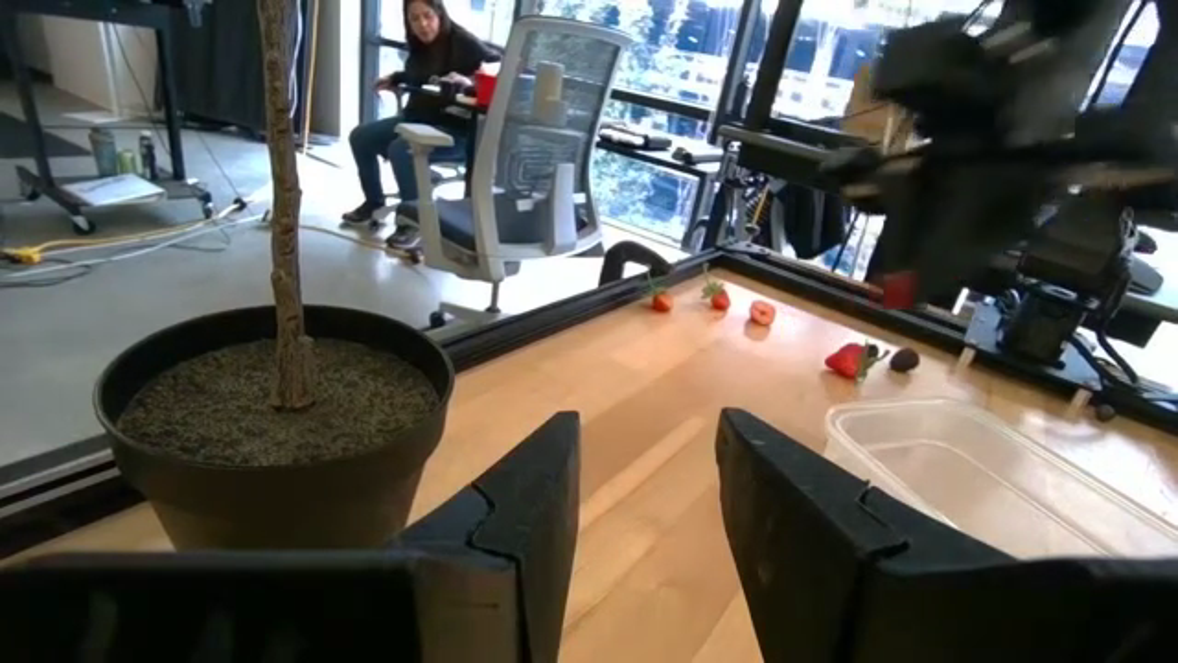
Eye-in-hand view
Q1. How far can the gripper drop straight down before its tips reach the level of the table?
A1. around 17.9 cm

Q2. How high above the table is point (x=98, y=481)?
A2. around 1.5 cm

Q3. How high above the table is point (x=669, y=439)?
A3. around 0.0 cm

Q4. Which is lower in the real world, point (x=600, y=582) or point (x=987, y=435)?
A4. point (x=600, y=582)

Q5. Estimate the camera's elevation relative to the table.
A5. around 24.2 cm

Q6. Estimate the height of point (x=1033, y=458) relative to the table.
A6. around 8.4 cm

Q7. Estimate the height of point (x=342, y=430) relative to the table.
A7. around 8.8 cm

